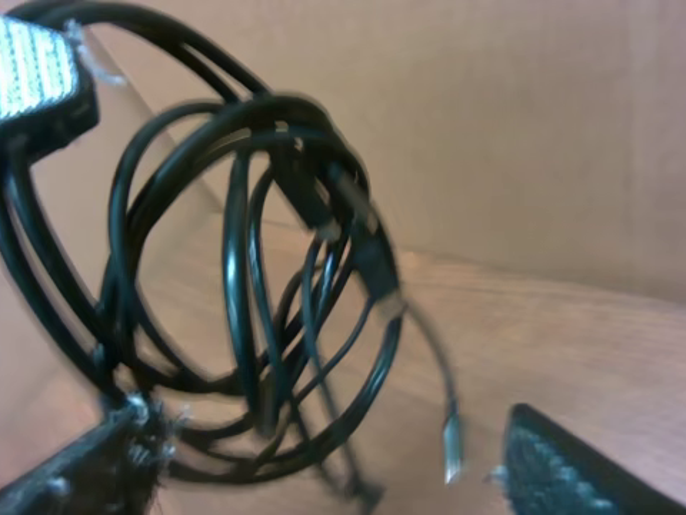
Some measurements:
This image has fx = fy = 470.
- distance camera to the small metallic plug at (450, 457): 383 mm.
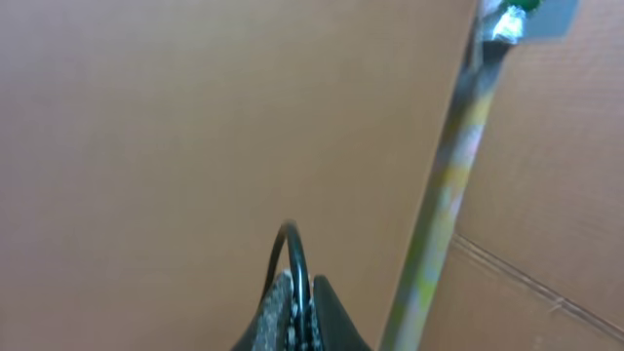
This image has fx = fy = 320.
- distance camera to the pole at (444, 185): 429 mm.
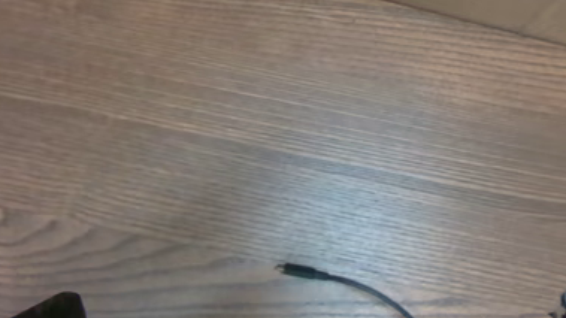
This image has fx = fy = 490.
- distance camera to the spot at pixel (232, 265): 392 mm.
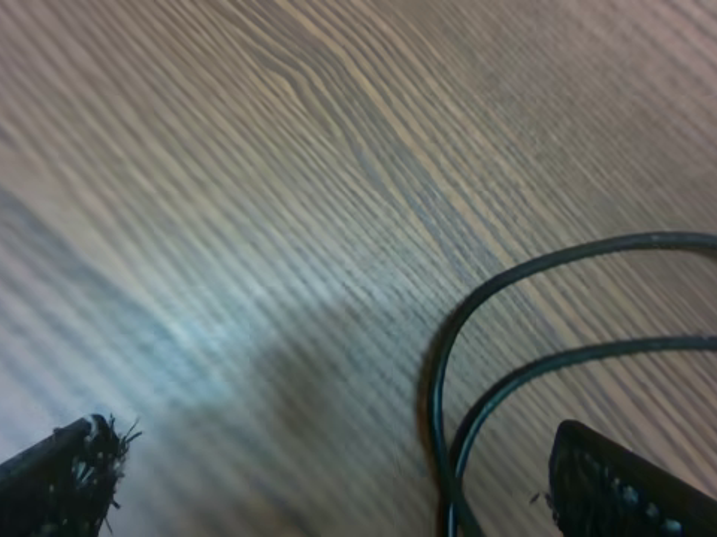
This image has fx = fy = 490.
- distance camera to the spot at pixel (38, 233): 146 mm.
